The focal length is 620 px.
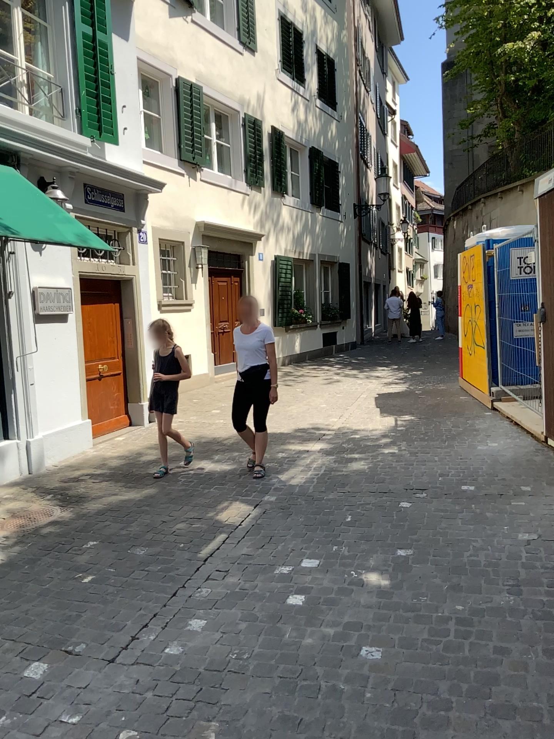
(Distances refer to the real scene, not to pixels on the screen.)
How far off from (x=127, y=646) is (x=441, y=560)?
1.80 metres

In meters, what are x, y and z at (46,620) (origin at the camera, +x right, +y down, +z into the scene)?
(-1.18, 1.29, 3.13)

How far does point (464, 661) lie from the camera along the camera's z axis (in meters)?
2.58

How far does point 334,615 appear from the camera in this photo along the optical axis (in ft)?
10.00

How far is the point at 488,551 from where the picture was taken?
362 centimetres

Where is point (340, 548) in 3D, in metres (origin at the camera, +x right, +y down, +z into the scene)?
(0.39, 1.13, 3.85)

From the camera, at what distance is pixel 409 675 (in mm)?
2520

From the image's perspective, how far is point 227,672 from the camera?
2.64 meters

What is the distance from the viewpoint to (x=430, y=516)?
4.26 metres

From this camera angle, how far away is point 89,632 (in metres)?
3.02

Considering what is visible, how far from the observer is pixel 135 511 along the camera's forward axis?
468cm

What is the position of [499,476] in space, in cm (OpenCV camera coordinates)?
(179, 88, 498)

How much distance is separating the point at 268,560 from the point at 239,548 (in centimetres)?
27

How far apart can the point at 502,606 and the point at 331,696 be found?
41.1 inches

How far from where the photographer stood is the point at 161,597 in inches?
132
